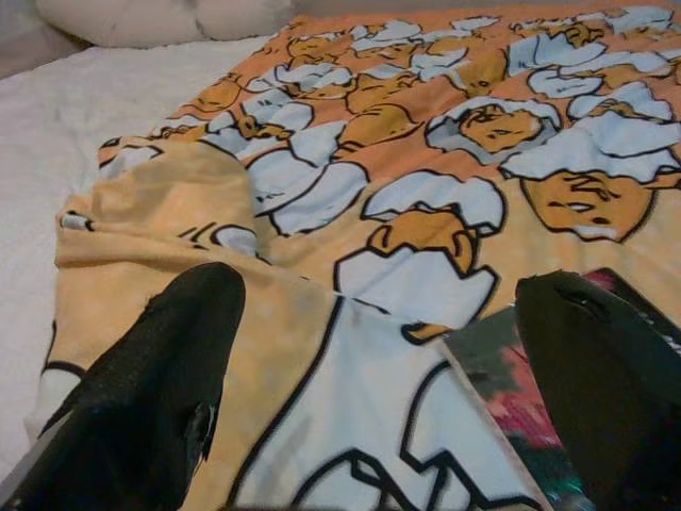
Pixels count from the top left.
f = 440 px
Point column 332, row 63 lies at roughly 0.860 meters from the camera.
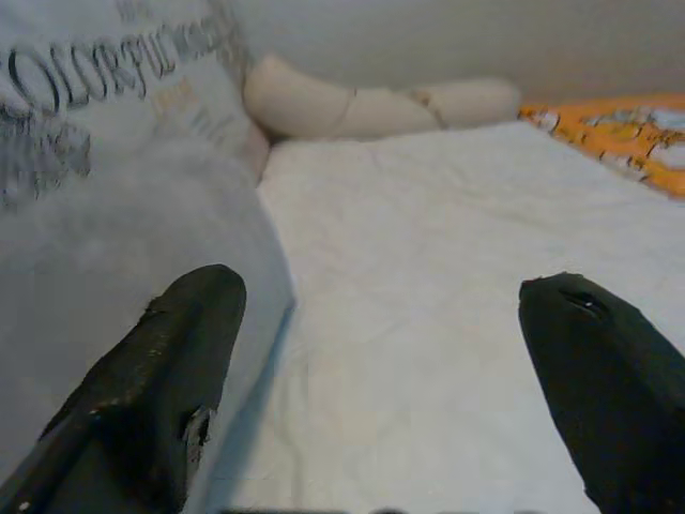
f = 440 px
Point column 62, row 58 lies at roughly 0.443 meters from the camera.
